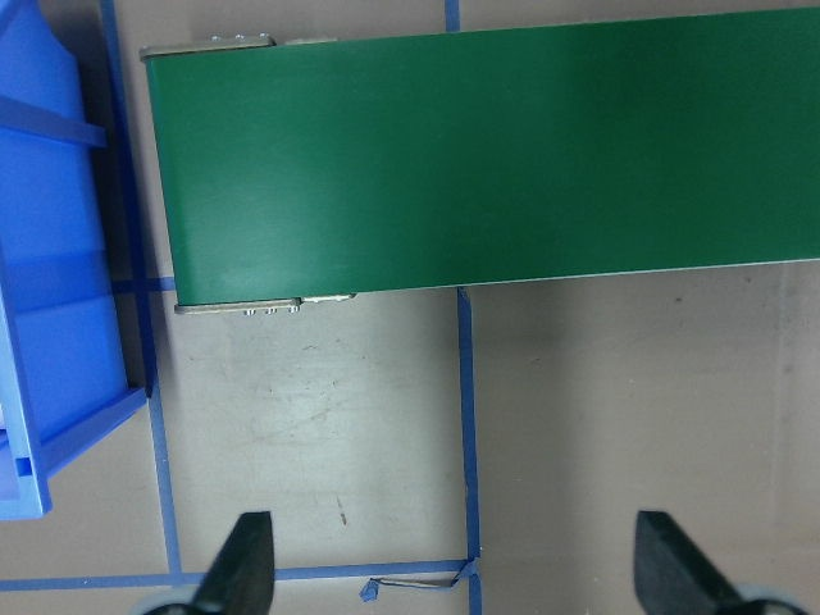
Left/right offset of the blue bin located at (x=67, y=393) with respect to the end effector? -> left: 230 millimetres
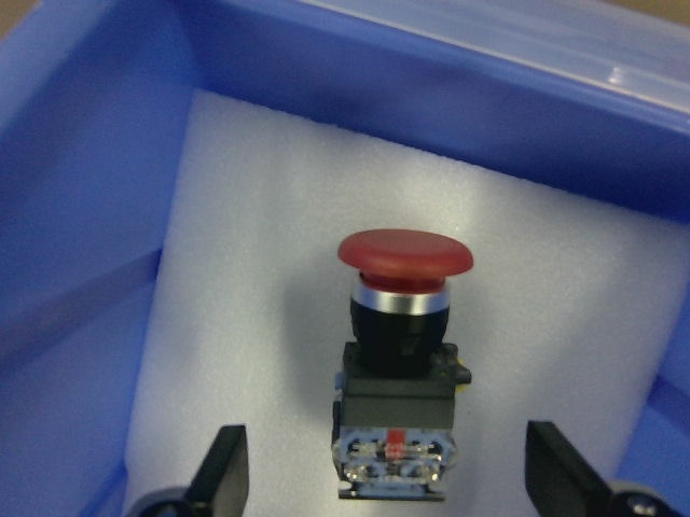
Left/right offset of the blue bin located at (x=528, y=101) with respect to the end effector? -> right: 34 millimetres
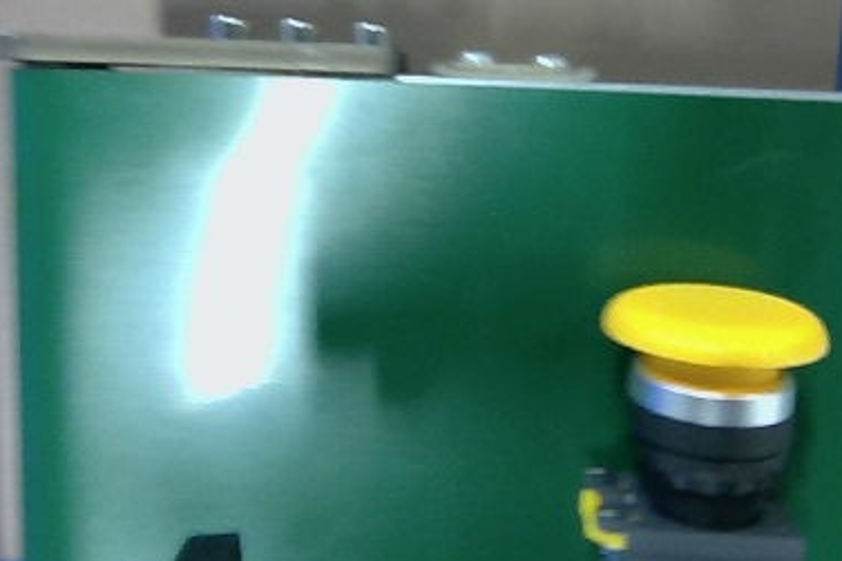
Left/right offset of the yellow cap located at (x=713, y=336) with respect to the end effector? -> right: 35 millimetres
